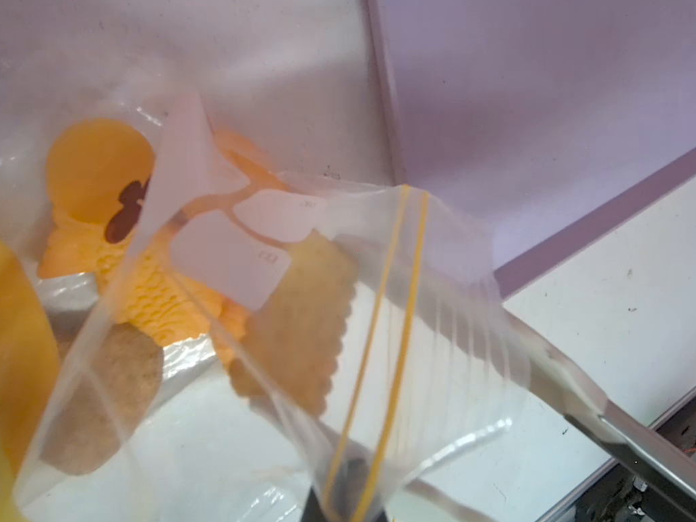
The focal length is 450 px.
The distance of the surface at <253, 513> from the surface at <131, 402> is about 98 mm.
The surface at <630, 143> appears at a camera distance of 277 mm.
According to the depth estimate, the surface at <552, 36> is 212 mm from the camera.
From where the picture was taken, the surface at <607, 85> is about 246 mm away.
